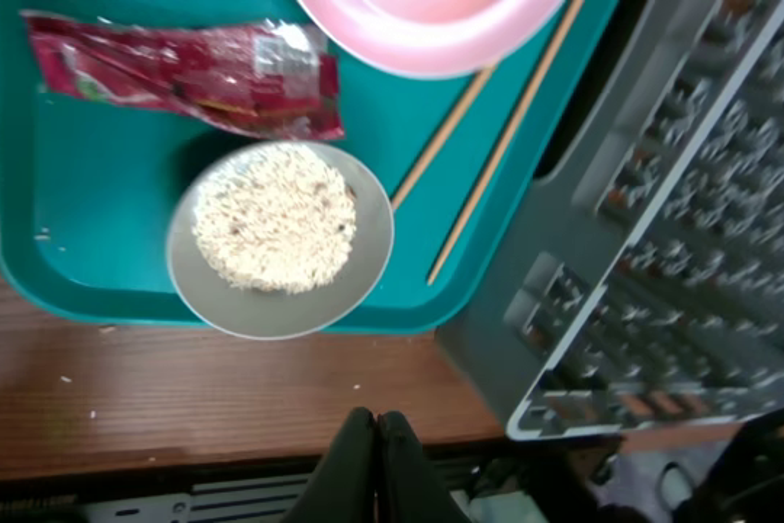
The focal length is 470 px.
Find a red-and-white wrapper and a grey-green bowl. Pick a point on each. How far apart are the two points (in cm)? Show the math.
Red-and-white wrapper: at (188, 71), depth ≈ 21.8 cm
Grey-green bowl: at (279, 238), depth ≈ 27.6 cm
Difference in the image plane ≈ 8.1 cm
Depth difference = 27.6 - 21.8 = 5.8 cm
Total distance = √(difference in the image plane² + depth difference²) = √(8.1² + 5.8²) = 10.0 cm
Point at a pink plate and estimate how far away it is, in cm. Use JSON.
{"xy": [429, 29], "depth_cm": 24.8}
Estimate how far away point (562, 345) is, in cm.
30.4
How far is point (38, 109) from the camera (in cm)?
21.6
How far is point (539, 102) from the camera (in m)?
0.309
